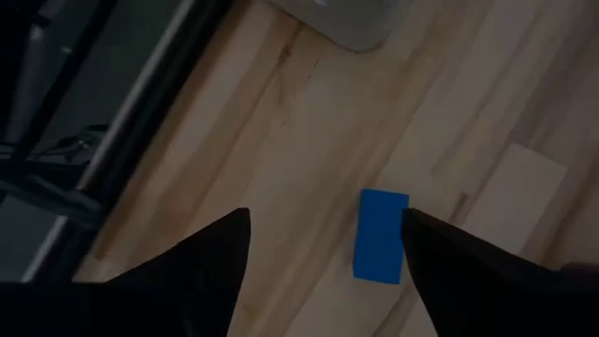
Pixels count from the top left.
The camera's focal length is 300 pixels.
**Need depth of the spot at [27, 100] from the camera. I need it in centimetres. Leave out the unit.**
27

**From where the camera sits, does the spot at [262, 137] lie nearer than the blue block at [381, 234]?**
no

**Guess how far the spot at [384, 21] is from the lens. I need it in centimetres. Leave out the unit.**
21

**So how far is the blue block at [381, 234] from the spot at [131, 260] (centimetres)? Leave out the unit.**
21

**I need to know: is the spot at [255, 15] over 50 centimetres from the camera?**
no

